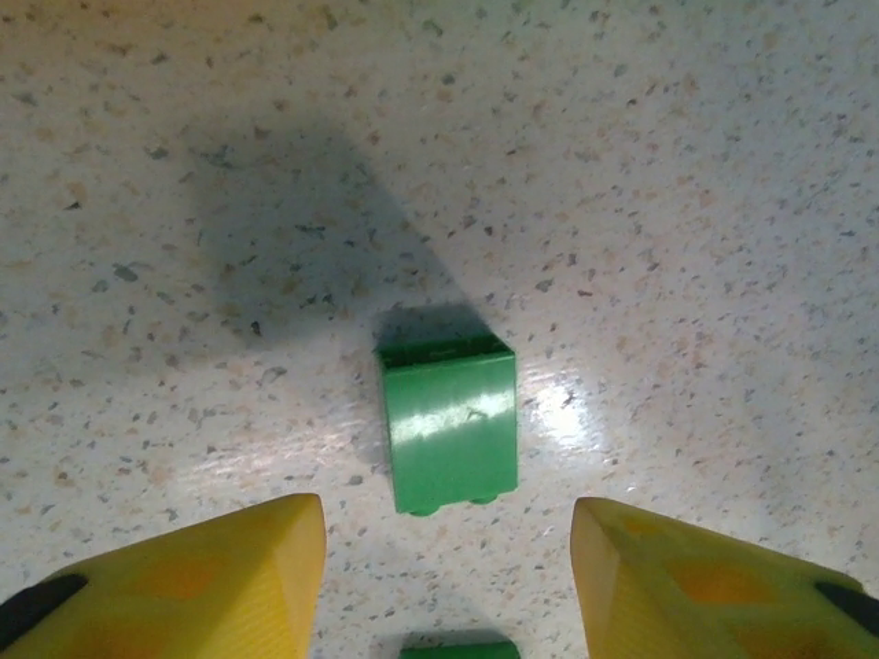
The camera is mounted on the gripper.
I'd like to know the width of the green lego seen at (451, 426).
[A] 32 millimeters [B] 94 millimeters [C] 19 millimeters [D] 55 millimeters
A
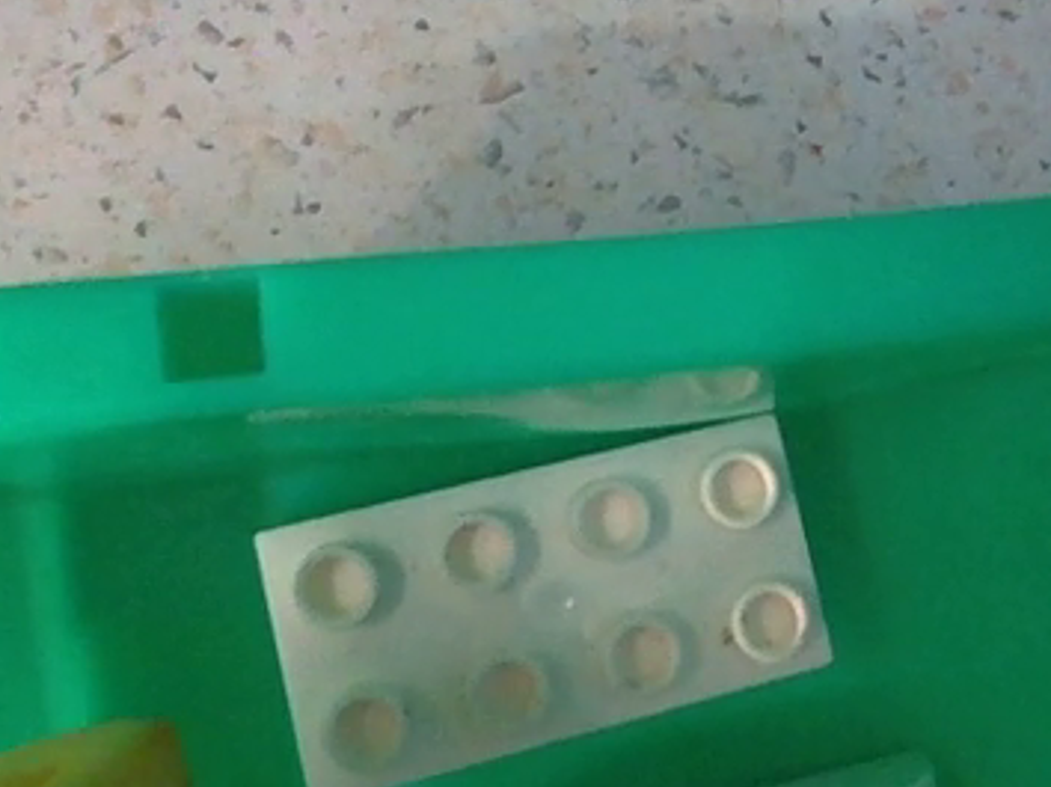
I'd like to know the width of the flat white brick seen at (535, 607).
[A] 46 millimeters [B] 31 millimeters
B
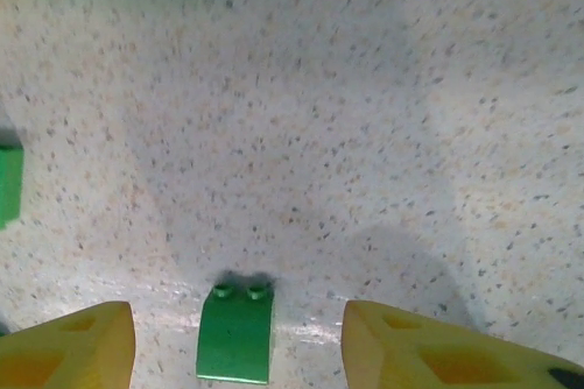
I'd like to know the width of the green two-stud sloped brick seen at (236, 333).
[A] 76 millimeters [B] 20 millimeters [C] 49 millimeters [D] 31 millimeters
D
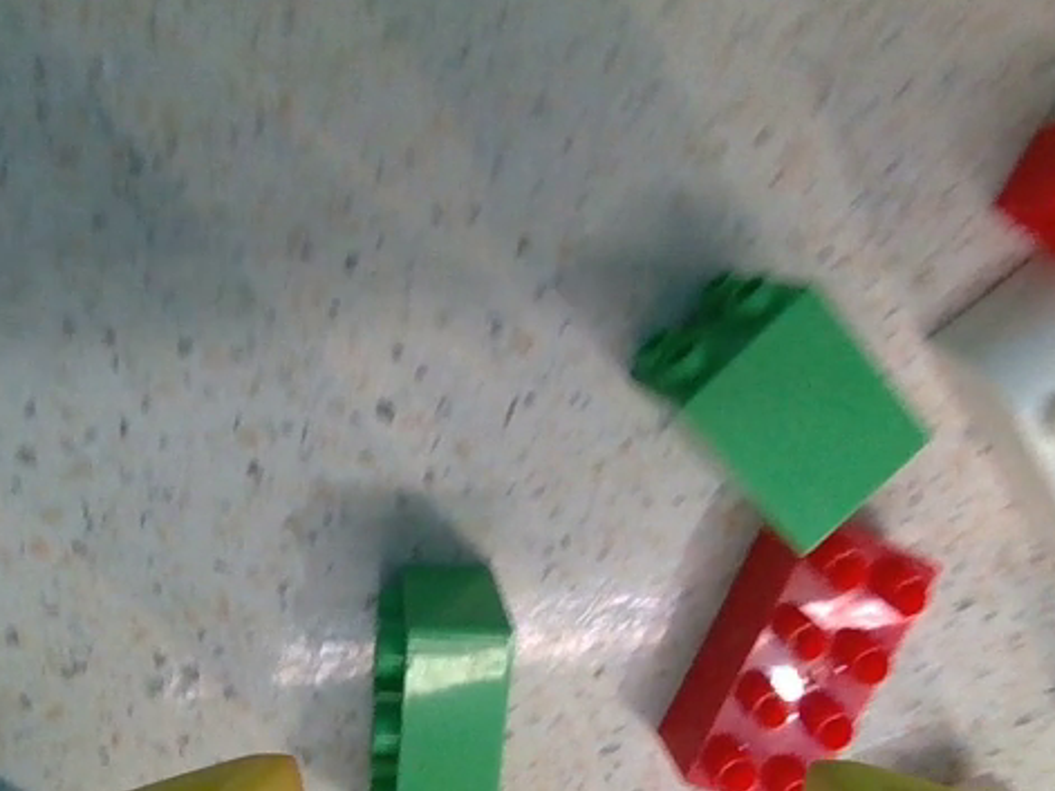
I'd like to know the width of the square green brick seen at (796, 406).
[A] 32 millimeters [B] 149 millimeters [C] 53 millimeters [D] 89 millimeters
A
